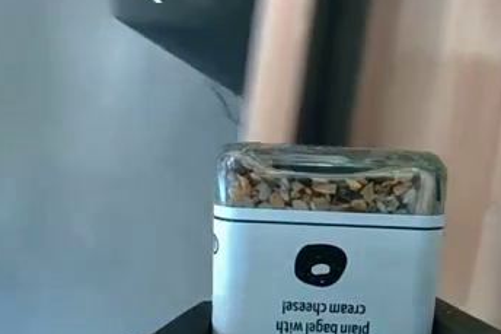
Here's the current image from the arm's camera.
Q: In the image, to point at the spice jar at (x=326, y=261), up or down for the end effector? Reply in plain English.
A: Needs to go up.
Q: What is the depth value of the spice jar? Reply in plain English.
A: About 8.1 cm from the camera.
